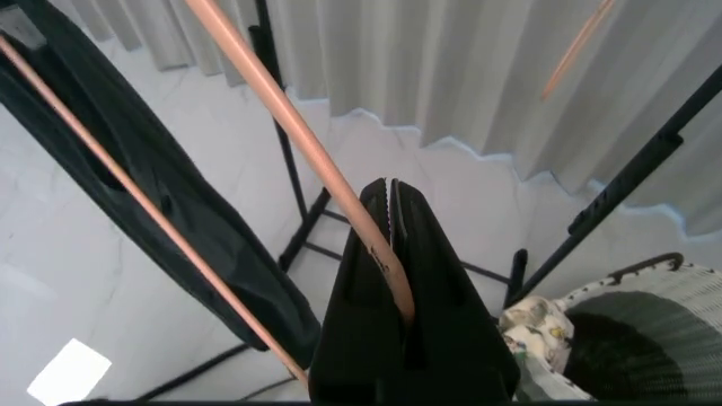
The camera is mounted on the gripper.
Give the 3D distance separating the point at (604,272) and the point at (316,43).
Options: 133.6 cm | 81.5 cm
133.6 cm

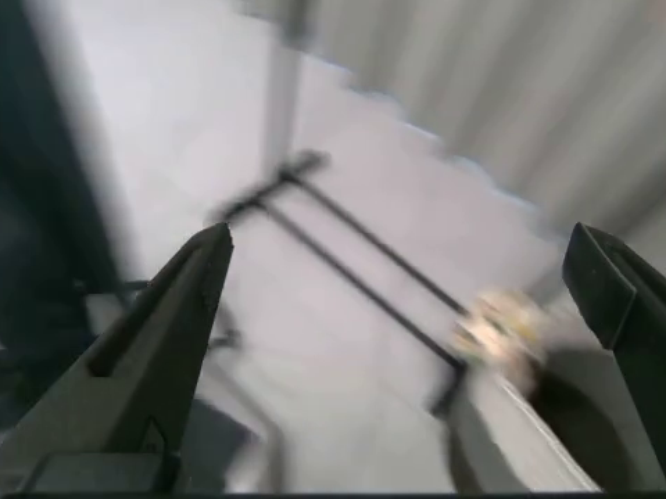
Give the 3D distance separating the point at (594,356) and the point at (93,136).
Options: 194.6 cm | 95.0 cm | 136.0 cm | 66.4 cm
136.0 cm

